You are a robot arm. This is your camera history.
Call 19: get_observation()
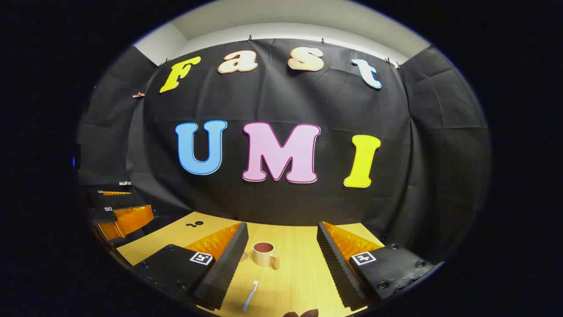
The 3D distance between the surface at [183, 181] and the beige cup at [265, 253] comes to sixty-three centimetres.
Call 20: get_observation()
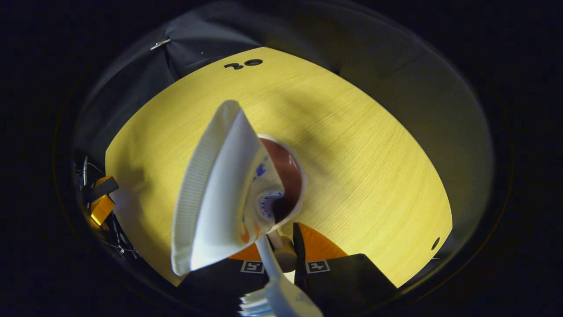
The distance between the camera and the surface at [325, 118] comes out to twenty-two centimetres.
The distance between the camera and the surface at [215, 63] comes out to thirty-one centimetres.
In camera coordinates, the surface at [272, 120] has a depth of twenty-two centimetres.
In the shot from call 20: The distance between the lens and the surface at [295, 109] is twenty-three centimetres.
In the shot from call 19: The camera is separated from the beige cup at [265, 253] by thirty-four centimetres.
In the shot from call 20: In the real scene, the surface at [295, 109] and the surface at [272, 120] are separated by five centimetres, point to point.
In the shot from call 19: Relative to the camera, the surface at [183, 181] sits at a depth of sixty-six centimetres.
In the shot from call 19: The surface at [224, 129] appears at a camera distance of sixty centimetres.
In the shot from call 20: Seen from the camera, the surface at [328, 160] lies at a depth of twenty centimetres.
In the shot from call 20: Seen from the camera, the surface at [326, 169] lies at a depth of nineteen centimetres.
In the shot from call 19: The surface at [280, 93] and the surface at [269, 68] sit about twenty centimetres from each other.
